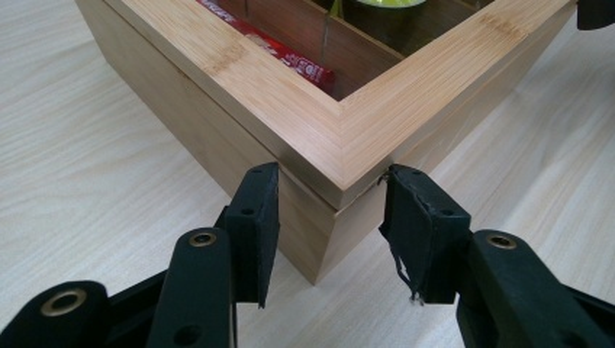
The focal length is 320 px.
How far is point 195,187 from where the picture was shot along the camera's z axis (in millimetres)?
181

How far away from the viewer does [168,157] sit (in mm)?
192

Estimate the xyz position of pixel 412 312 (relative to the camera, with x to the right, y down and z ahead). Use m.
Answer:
(0.050, 0.066, 0.150)

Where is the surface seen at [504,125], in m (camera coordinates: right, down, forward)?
(0.141, -0.035, 0.225)

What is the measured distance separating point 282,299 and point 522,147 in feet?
0.621

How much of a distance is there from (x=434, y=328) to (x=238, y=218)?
0.406 ft

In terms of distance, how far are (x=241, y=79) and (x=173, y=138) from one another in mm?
114

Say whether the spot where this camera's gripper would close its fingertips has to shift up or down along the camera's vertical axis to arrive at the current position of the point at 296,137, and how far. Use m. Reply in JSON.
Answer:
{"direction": "up", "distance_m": 0.017}

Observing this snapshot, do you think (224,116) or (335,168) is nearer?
(335,168)

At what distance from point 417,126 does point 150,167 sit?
15.8 cm

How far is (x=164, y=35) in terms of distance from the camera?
12.0cm

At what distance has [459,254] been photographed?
2.84 inches

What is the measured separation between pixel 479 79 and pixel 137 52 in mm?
159

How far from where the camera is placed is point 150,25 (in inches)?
4.88

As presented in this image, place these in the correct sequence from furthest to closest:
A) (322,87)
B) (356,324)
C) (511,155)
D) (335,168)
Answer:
(511,155) → (322,87) → (356,324) → (335,168)

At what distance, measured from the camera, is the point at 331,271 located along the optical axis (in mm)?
159

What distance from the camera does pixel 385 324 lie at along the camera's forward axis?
0.480 feet

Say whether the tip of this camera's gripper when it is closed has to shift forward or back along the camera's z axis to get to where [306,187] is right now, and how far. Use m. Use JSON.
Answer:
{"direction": "back", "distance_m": 0.026}

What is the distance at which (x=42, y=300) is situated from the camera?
0.178ft

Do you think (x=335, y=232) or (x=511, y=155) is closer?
(x=335, y=232)

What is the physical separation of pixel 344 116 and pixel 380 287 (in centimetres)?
9.5

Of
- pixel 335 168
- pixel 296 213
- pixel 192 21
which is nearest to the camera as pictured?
pixel 335 168

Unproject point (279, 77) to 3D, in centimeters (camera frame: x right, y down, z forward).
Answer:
(-1.0, -3.3, 10.9)

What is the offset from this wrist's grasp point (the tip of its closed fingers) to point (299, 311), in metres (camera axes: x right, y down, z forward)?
(-0.013, 0.057, 0.034)

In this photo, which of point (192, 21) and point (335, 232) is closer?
point (335, 232)

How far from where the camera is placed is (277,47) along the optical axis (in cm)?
18.6

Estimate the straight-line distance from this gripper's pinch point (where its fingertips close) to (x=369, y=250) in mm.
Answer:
66
